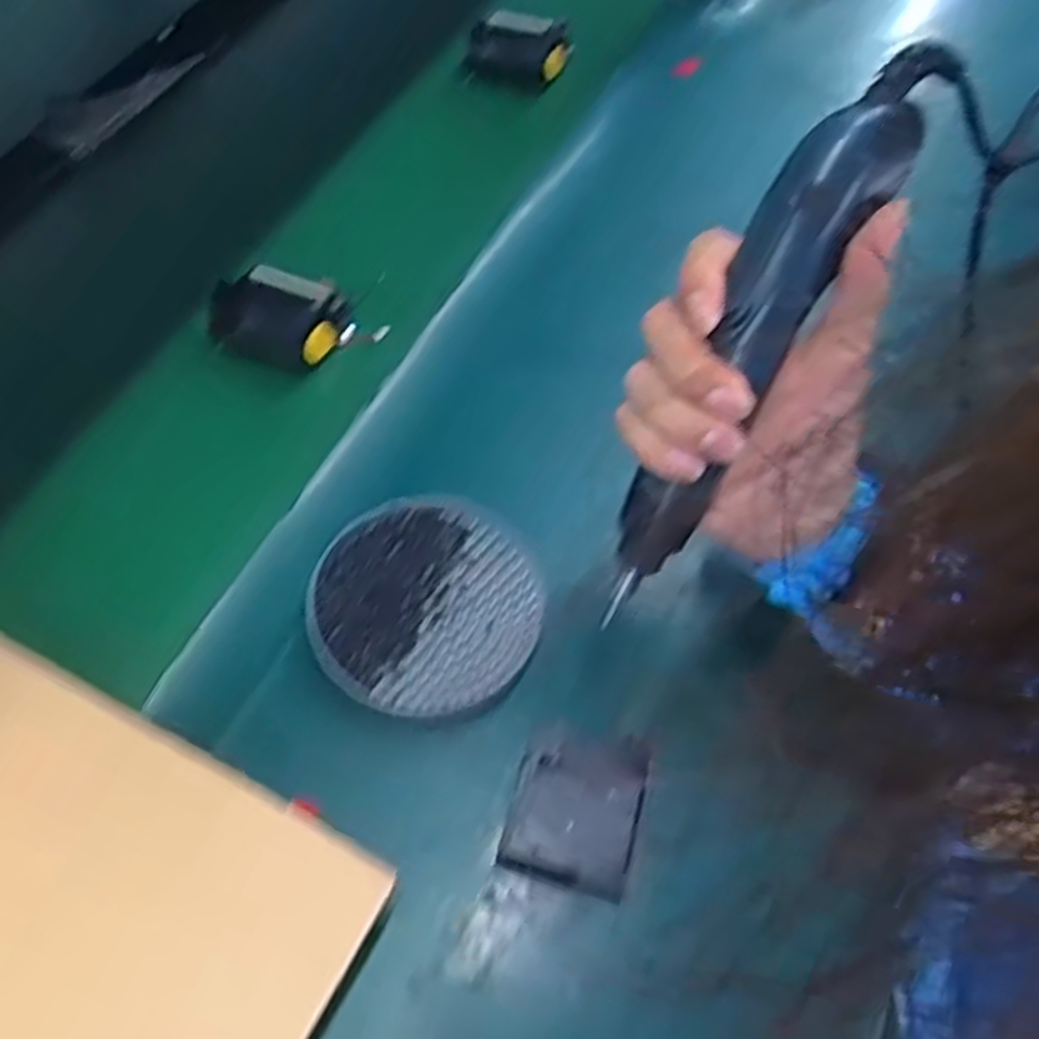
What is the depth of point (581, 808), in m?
0.432
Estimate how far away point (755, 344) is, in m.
0.345
